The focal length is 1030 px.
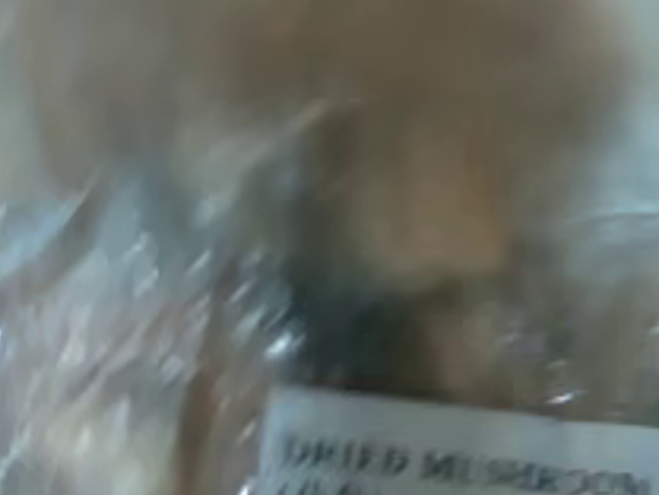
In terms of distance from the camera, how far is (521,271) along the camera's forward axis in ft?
0.353

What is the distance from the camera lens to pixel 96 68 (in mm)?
122

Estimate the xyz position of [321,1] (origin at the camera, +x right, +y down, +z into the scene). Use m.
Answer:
(0.000, -0.027, 0.117)

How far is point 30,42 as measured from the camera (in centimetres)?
12.4

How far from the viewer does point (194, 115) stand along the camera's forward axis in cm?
12.0

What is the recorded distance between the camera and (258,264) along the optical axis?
114 millimetres

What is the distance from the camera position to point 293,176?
116 millimetres

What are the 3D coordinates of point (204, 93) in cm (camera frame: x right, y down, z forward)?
(-1.3, -1.7, 12.0)

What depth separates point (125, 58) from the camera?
0.399 ft

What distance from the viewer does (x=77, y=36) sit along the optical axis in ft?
0.404

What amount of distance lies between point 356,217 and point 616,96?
0.031m

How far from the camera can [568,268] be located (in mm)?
107

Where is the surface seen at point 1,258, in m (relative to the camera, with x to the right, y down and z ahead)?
(-0.036, 0.002, 0.121)
